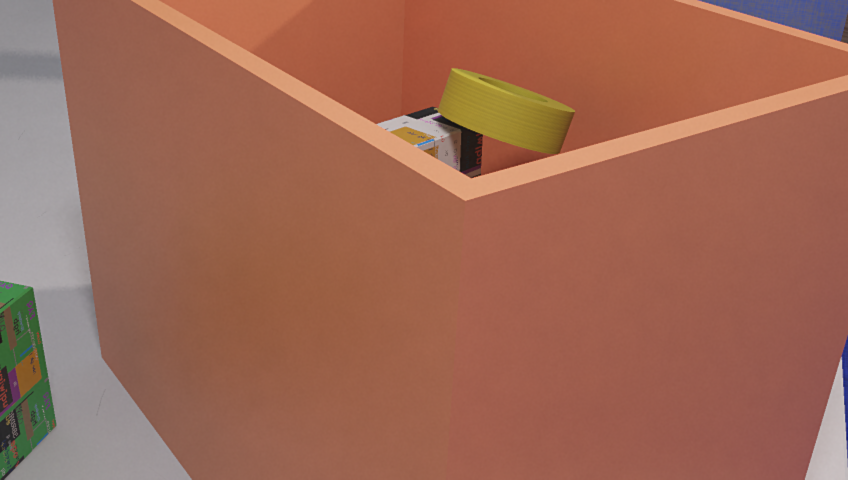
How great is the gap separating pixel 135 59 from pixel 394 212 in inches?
6.86

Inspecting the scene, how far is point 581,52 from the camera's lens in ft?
1.461

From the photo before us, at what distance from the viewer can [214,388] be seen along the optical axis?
1.291 ft

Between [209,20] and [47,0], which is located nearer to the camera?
[209,20]

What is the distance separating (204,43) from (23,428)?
0.771 feet

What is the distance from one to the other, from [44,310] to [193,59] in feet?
0.998

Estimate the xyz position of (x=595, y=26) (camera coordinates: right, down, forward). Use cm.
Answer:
(7.7, -9.6, 43.4)

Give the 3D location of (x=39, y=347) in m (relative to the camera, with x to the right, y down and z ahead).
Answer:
(-0.181, 0.051, 0.455)

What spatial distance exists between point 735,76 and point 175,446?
301mm

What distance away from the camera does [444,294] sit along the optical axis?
0.237m

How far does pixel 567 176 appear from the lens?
0.238 meters

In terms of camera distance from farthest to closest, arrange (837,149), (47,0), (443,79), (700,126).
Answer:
(47,0) > (443,79) > (837,149) > (700,126)

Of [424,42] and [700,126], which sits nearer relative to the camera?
[700,126]

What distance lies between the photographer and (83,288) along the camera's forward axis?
596mm

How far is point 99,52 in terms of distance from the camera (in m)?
0.405

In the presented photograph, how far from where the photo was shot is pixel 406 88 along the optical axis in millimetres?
568

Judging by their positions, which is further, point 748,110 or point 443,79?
point 443,79

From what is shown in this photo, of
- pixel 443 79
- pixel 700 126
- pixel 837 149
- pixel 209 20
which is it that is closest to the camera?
pixel 700 126

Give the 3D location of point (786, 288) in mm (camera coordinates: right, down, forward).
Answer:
(124, 17, 332)

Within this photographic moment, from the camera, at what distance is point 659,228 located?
0.271 metres

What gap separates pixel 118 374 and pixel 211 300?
171 mm

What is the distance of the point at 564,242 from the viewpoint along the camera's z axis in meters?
0.248

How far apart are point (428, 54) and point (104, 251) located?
204 millimetres
